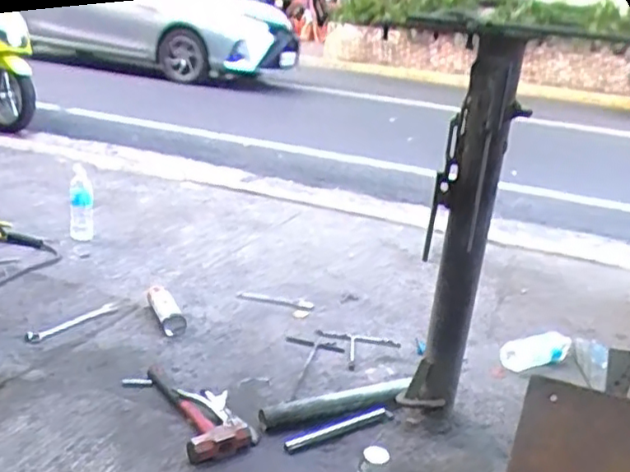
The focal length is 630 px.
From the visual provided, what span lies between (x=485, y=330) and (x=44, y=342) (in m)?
1.30

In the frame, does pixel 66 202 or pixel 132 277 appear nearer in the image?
pixel 132 277

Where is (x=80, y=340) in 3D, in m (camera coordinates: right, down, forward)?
(-0.627, 0.279, 1.699)

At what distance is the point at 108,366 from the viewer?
1625 mm

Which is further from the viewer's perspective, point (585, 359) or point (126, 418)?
point (585, 359)

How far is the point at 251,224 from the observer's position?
278.3 centimetres

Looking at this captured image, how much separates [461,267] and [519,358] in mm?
579

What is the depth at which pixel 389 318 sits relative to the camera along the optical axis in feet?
6.56

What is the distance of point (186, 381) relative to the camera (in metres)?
1.58

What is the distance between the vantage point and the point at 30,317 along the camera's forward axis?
5.925ft

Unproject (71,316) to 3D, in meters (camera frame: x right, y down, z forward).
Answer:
(-0.701, 0.231, 1.830)

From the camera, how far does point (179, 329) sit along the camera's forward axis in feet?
5.80

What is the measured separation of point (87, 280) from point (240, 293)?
47.7 cm

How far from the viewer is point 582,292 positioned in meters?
2.37

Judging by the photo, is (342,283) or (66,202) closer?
(342,283)

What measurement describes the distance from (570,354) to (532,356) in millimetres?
164

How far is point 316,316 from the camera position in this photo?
1919 mm

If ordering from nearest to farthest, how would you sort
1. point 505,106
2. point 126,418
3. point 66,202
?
point 505,106, point 126,418, point 66,202

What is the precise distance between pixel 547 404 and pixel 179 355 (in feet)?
3.03

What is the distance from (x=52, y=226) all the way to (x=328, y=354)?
5.128 ft

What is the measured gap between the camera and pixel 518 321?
209.6 cm

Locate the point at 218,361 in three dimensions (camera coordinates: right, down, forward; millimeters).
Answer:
(-255, 332, 1675)

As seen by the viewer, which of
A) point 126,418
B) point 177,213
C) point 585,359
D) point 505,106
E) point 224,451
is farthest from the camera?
point 177,213
